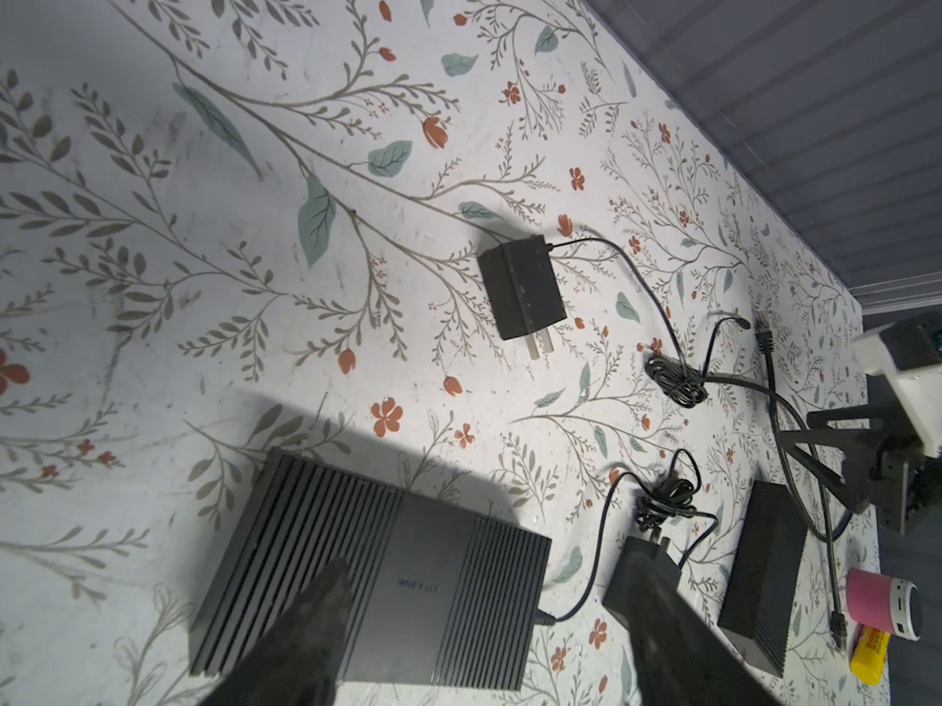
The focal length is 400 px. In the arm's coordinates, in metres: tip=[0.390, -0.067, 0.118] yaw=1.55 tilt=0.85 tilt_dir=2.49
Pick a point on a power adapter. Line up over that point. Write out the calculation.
Power adapter: pixel (520, 282)
Spot straight below the gripper: (371, 521)
Gap right in the image ≈ 0.075 m
Gap up in the image ≈ 0.108 m
Image right, in the arm's axes = (cos(yaw), sin(yaw)) = (cos(1.55), sin(1.55)) = (0.021, 1.000)
Image up, in the arm's axes = (-sin(yaw), cos(yaw)) = (-1.000, 0.021)
Move = gap right × image right + gap up × image up = 0.075 × (0.021, 1.000) + 0.108 × (-1.000, 0.021) = (-0.106, 0.077) m
Goal = tip + move = (0.390, -0.067) + (-0.106, 0.077) = (0.284, 0.010) m
Length of the move = √((-0.106)² + 0.077²) = 0.131 m
Lined up before the move (within 0.02 m)? 0.131 ≥ 0.02, so no
